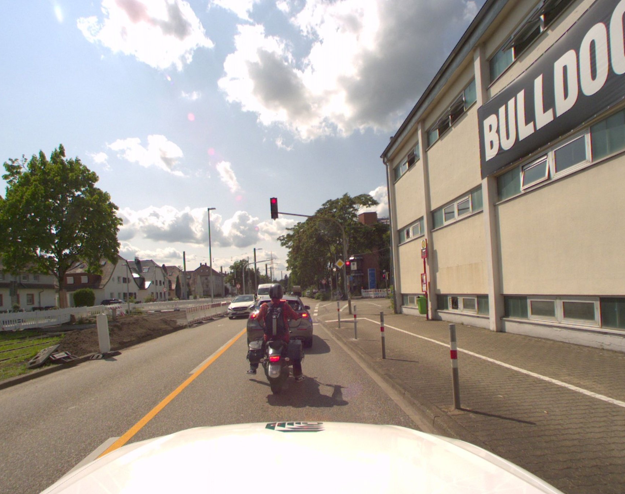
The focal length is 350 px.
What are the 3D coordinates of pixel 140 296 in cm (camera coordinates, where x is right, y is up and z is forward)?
(-3628, -1023, 7054)

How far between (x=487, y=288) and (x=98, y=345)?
11.7m

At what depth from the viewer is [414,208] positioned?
16.3 meters

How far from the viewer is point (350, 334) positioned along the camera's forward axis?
11033 mm

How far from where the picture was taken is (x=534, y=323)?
28.2ft

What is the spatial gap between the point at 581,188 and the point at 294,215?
1417cm

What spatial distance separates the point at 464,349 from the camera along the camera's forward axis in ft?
24.5

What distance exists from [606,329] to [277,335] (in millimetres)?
6090

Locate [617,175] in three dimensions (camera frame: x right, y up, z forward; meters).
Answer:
(5.26, 1.17, 6.68)

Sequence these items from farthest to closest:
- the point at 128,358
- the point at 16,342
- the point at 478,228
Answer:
the point at 16,342 > the point at 478,228 > the point at 128,358

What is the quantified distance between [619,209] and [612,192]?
33cm

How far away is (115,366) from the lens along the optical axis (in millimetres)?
7539

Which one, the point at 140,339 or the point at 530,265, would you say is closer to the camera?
the point at 530,265

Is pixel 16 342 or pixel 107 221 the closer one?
pixel 16 342

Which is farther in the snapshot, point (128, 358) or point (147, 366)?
point (128, 358)

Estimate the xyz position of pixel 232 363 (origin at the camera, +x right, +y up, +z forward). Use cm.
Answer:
(-175, -248, 726)

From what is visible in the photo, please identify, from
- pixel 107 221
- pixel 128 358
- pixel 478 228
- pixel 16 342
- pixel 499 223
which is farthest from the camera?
pixel 107 221

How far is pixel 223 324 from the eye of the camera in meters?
17.8

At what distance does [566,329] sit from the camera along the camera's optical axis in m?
7.65

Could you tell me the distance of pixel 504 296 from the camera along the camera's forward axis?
32.7 feet

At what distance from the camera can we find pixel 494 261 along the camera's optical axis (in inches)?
398

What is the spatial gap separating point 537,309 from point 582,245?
6.32ft

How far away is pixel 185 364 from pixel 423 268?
36.0 ft
